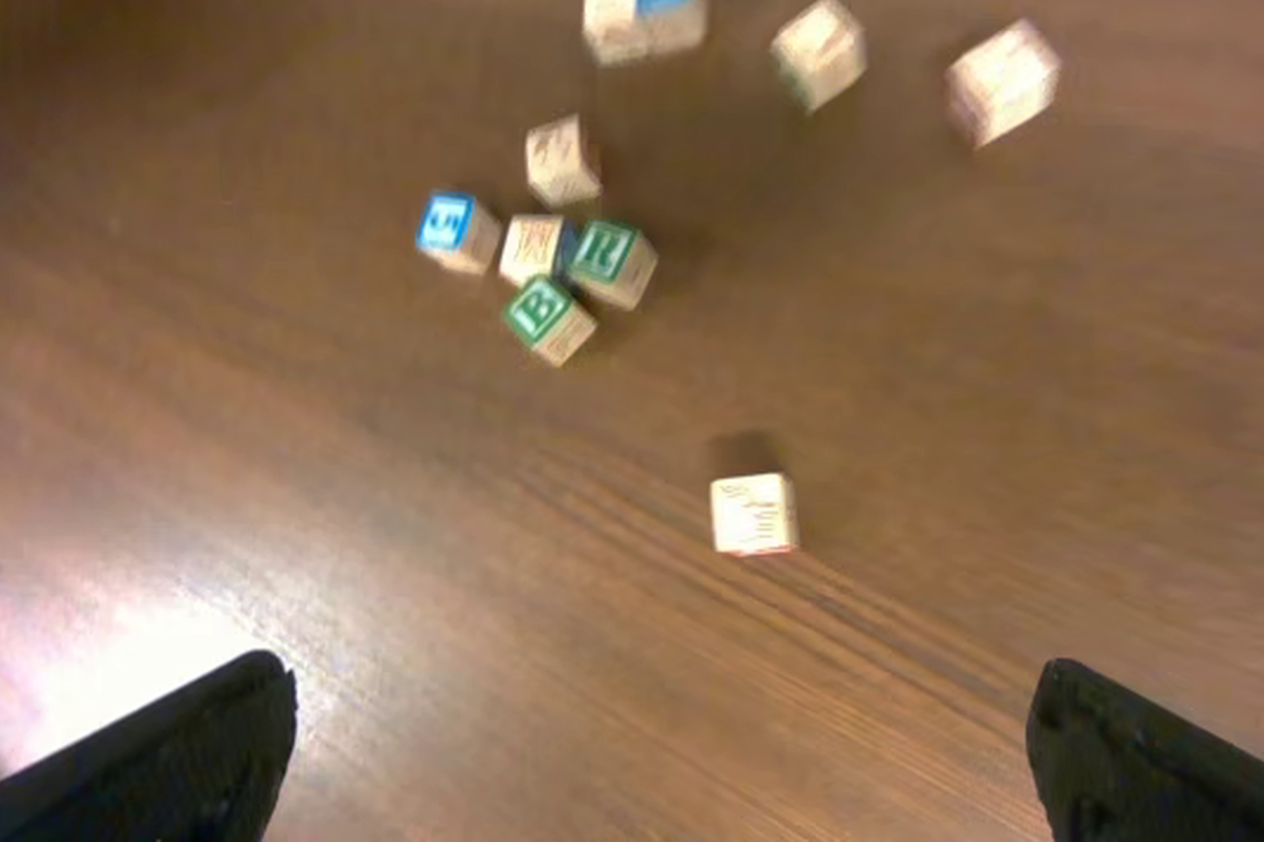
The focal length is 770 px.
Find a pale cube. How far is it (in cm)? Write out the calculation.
Pixel: (1003, 76)
Opposite edges: (981, 46), (1025, 119)
Span in the image = √((1025 − 981)² + (119 − 46)²) = 85 px
Physical span ≈ 3.9 cm
Depth = focal length × physical span ÷ span in the image = 770 × 3.9 ÷ 85 = 35.3 cm
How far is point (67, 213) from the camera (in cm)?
58.1
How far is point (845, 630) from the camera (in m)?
0.329
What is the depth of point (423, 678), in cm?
38.7
